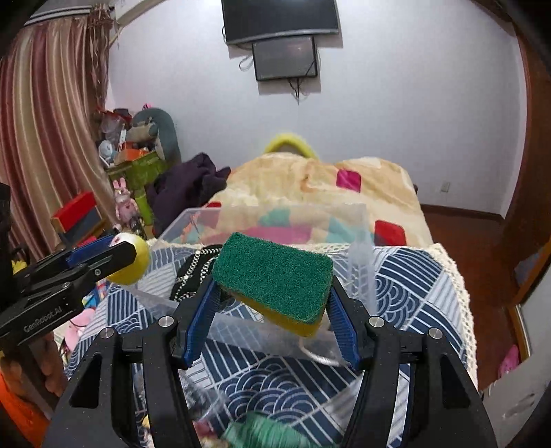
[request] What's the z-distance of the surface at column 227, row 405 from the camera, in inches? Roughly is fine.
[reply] Maybe 6 in.
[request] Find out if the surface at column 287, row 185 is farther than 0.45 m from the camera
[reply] Yes.
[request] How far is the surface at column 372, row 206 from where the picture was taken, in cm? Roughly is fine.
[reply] Depth: 56 cm.
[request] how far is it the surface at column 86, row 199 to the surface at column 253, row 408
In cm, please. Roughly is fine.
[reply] Roughly 121 cm in a straight line.
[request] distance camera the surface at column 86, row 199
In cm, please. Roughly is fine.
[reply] That's 82 cm.
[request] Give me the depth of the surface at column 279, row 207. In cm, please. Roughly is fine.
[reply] About 27 cm.
